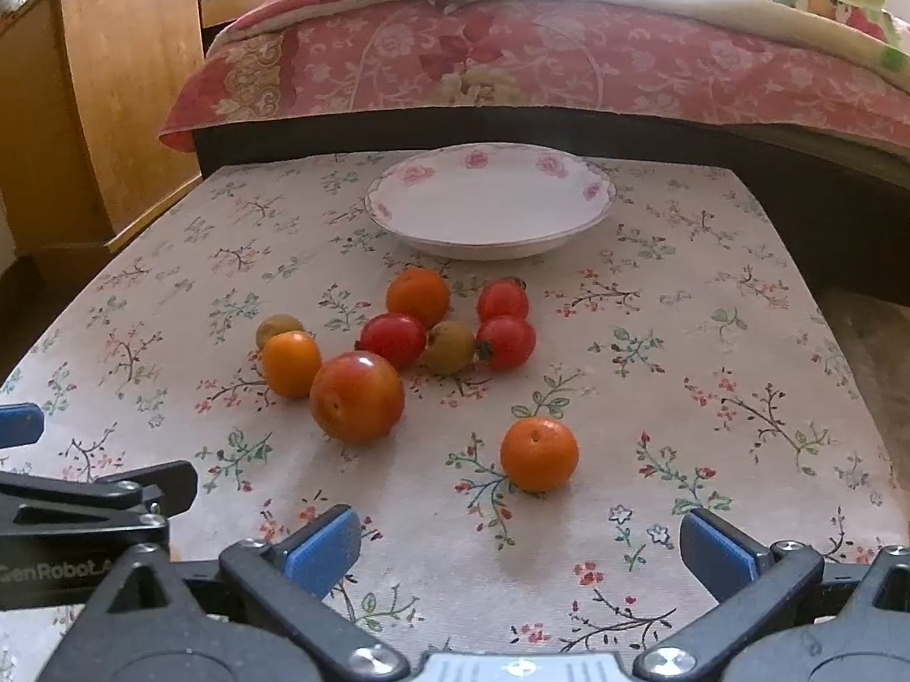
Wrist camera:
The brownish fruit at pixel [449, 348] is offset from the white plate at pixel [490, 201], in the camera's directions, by 1.2 cm left, 13.1 cm down and 13.3 cm back.
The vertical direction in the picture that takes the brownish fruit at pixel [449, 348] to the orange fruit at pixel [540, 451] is down.
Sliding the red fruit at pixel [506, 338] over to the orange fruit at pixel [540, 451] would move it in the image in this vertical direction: down.
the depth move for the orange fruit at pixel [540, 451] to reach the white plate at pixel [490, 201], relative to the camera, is farther
